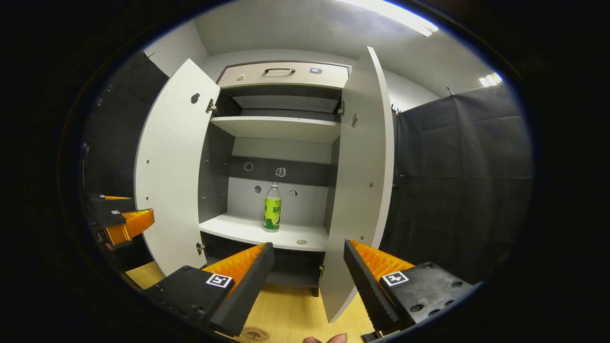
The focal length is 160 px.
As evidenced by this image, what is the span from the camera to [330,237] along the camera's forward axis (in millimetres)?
432

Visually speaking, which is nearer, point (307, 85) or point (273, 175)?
point (307, 85)

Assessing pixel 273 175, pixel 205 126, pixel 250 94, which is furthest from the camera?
pixel 273 175

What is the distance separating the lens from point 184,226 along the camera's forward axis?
0.325 m

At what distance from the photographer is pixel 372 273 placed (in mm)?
78

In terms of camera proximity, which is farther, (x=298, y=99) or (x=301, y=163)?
(x=301, y=163)

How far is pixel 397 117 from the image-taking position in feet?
3.666

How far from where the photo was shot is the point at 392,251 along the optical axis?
2.927 ft

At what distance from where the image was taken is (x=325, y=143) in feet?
2.372

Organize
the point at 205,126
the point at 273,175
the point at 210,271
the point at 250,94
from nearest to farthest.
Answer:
the point at 210,271 < the point at 205,126 < the point at 250,94 < the point at 273,175

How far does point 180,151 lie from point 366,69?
0.509 metres

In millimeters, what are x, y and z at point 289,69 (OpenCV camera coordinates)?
(-60, -430, 422)

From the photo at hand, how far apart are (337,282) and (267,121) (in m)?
0.574

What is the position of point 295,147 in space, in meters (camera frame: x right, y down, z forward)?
(-0.048, -0.148, 0.718)

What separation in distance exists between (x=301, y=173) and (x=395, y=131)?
98.3 centimetres

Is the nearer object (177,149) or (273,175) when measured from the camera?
(177,149)

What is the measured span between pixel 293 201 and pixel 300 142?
322mm

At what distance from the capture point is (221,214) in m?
0.612

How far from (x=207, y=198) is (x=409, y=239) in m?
1.217

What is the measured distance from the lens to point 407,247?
2.582 feet

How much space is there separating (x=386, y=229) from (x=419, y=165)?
0.624 m

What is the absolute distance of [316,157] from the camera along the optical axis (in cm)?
72.6

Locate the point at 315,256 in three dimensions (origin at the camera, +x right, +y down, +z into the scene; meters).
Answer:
(0.049, 0.455, 0.656)
